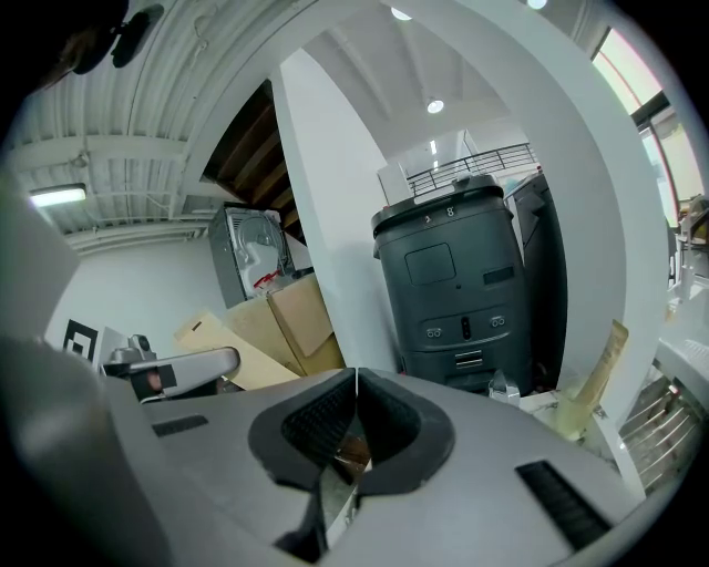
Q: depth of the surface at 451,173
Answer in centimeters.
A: 408.3
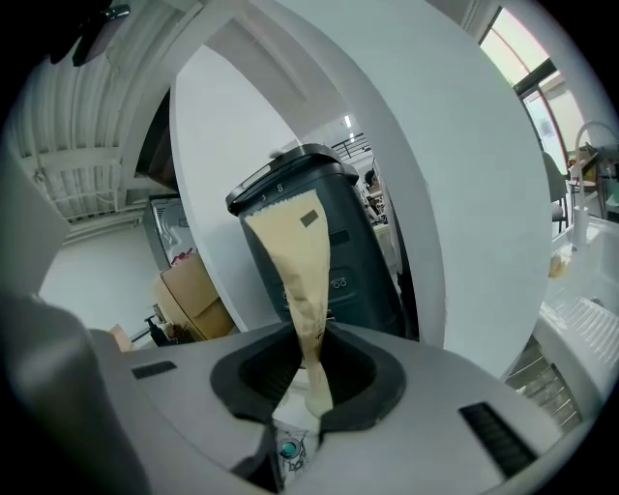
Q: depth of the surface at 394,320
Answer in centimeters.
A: 52.4
